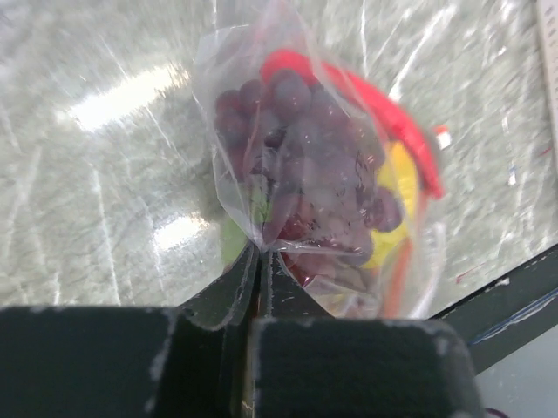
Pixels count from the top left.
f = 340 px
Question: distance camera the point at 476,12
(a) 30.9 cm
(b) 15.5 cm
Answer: (a) 30.9 cm

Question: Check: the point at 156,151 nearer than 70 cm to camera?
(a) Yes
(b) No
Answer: (a) Yes

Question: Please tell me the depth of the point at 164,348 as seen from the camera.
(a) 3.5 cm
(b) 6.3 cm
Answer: (a) 3.5 cm

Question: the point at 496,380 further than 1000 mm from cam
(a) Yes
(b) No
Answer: (b) No

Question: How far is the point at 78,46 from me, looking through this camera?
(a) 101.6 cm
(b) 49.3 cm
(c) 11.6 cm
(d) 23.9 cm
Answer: (d) 23.9 cm

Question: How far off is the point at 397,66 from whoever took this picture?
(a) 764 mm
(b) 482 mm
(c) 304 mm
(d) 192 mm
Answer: (c) 304 mm

